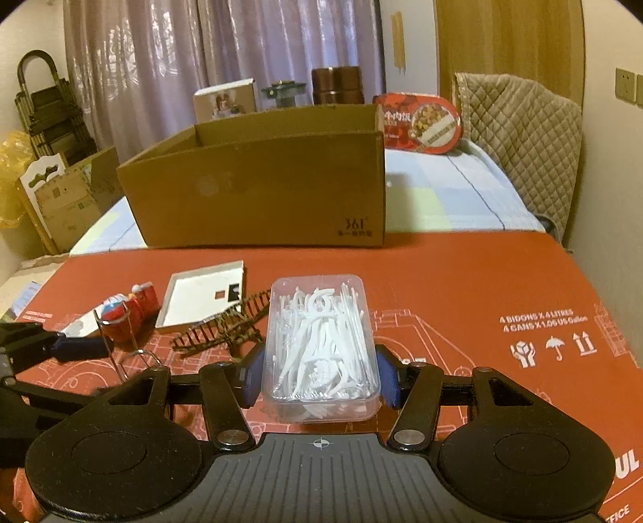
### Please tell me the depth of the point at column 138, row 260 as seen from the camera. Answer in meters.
Approximately 0.368 meters

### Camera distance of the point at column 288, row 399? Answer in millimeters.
Approximately 113 millimeters

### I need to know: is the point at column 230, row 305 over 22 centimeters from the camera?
Yes

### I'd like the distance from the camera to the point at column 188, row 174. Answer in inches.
Approximately 11.8 inches

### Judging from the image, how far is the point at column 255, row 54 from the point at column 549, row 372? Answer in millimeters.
Approximately 1628 millimeters

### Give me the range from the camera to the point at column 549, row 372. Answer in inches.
Approximately 7.0 inches

